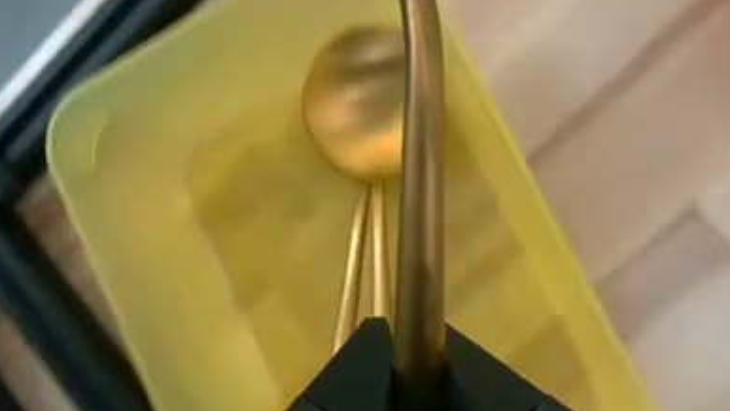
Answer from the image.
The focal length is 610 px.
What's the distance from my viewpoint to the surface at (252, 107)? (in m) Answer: 0.245 m
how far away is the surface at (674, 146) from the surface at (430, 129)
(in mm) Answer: 158 mm
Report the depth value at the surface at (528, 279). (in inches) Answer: 8.7 in
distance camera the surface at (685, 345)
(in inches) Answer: 8.3 in
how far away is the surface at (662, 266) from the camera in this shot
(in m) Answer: 0.213 m
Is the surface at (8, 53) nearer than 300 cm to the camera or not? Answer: yes
